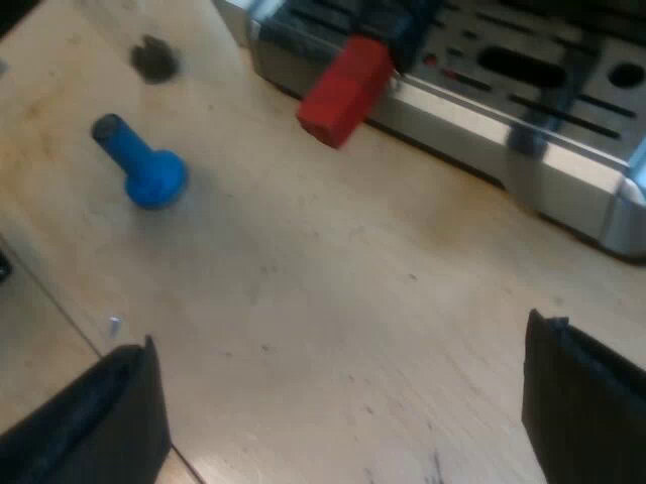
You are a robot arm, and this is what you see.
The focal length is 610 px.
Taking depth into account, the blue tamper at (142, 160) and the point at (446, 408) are 11.1 inches apart.
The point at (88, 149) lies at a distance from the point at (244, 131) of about 6.0 inches.
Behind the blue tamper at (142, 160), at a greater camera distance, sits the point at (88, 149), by 3.4 inches.
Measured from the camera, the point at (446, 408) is 13.3 inches away.
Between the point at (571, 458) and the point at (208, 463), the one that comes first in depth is the point at (571, 458).
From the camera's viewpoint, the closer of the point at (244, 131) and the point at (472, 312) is the point at (472, 312).
